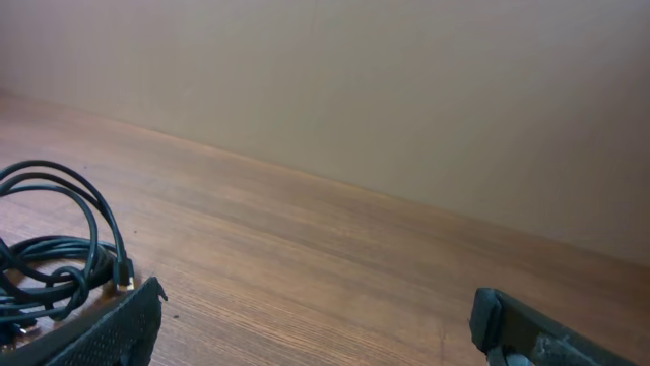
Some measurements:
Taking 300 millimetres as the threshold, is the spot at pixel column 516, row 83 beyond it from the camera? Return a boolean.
True

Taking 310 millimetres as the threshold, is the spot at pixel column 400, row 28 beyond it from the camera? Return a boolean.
True

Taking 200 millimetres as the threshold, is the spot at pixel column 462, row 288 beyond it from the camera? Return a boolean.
True

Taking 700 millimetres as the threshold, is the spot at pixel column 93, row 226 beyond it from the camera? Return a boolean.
False

